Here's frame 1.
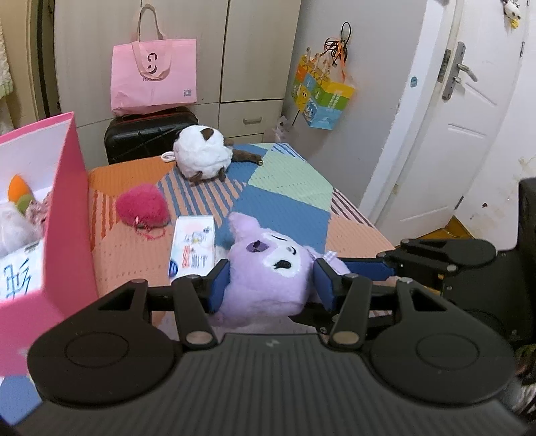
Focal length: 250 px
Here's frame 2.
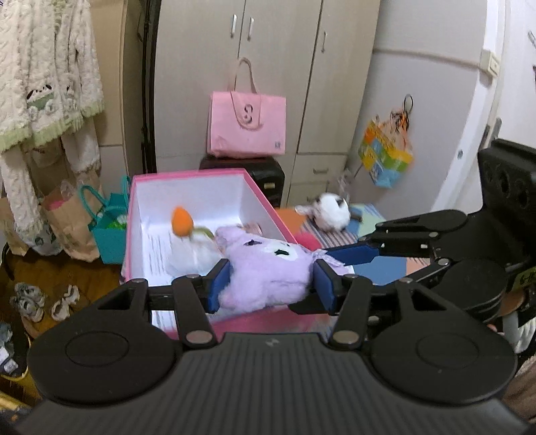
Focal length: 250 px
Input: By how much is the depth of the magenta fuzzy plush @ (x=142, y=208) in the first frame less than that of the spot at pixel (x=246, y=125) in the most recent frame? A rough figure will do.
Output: 29 inches.
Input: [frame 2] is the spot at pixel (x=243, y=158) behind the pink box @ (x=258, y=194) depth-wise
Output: Yes.
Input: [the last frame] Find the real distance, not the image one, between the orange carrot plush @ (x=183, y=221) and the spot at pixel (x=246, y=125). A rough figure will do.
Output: 26 inches.
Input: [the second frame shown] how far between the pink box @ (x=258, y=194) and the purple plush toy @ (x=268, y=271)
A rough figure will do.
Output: 11 inches.
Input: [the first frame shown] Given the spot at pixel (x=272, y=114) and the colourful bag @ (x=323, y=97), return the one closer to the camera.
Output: The colourful bag @ (x=323, y=97).
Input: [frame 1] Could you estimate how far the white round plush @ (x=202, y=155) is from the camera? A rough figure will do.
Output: 12 inches.
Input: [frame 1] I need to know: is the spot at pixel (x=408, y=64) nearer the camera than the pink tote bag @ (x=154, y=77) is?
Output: Yes.
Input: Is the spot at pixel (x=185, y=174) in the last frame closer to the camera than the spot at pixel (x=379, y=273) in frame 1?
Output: No.
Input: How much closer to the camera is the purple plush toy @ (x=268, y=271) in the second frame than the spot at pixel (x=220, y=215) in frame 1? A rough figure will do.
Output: 7 inches.
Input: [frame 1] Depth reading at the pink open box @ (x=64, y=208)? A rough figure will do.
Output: 6 inches.
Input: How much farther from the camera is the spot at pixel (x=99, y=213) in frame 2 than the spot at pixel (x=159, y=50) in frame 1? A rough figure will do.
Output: 8 inches.
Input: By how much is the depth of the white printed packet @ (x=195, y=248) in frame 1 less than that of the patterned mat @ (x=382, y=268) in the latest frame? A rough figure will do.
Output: 8 inches.
